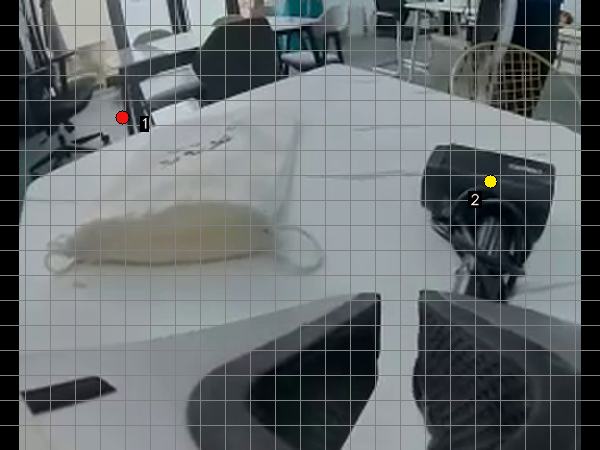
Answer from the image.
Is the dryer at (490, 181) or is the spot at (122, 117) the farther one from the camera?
The spot at (122, 117)
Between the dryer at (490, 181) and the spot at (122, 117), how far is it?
342.0 cm
